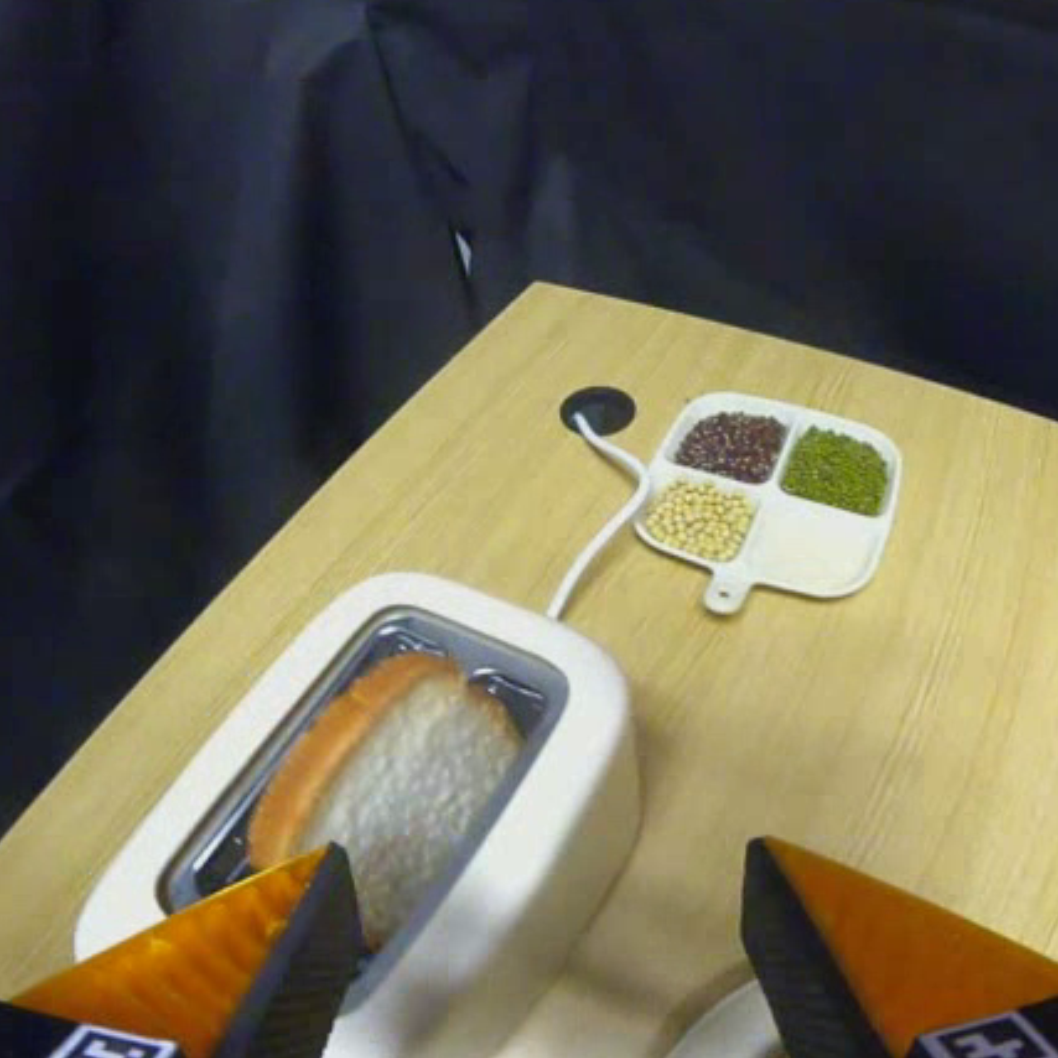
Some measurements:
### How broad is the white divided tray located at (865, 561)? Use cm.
About 16 cm across.

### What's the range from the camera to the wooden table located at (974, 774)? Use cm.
Approximately 37 cm.

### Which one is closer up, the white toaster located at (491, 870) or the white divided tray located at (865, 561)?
Looks like the white toaster.

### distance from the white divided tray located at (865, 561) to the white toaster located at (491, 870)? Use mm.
Around 327 mm, point to point.

